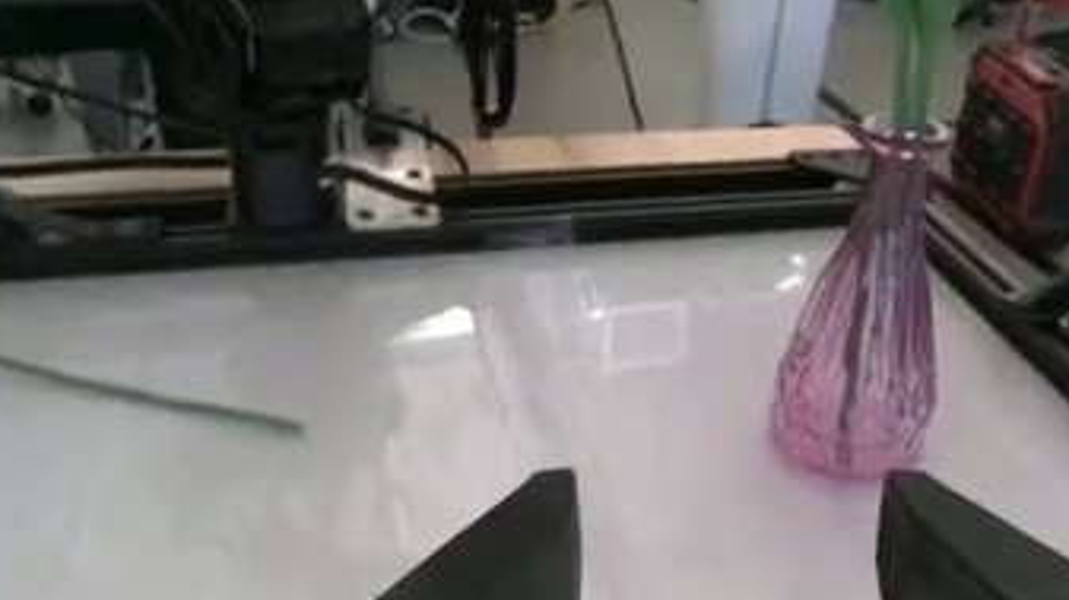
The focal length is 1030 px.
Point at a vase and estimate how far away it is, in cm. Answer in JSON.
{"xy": [858, 373], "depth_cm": 42.9}
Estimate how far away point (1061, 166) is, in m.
2.494
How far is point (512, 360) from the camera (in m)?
0.515
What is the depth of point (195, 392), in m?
0.480
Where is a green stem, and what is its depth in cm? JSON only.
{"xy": [90, 385], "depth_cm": 47.8}
